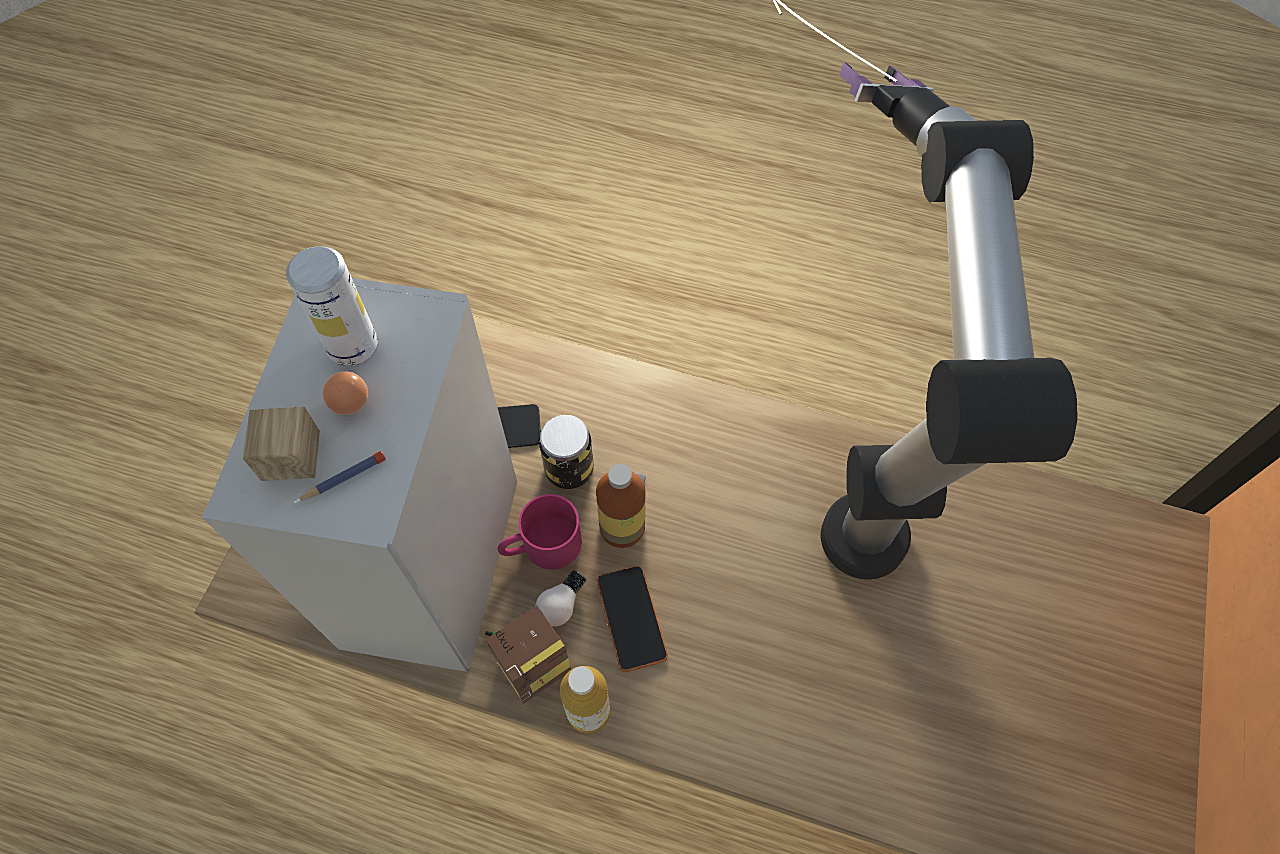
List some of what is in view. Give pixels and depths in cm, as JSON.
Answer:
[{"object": "jar", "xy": [566, 451], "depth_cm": 134.3}, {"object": "ball", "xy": [345, 393], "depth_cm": 92.6}]

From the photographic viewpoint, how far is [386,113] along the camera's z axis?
2.859 meters

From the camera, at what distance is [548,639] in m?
1.201

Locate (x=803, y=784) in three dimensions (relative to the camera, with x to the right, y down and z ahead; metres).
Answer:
(0.210, 0.459, 1.238)

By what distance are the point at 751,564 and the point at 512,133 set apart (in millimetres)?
1865

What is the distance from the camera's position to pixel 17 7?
119.98 inches

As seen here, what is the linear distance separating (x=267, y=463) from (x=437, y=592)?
0.269 m

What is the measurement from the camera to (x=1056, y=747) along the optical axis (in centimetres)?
125.9

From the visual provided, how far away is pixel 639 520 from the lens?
1328 mm

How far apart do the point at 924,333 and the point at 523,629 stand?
5.362 feet

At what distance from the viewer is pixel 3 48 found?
298.9cm

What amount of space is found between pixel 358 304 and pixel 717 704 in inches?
27.98

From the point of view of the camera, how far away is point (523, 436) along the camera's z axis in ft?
4.806

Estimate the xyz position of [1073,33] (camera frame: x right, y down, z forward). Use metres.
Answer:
(1.356, -1.231, 3.018)

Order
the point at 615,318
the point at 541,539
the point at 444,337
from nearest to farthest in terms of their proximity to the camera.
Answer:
the point at 444,337
the point at 541,539
the point at 615,318

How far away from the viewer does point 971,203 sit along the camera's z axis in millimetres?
1044

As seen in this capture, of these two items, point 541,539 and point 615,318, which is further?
point 615,318

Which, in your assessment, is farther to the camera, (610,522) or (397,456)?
(610,522)
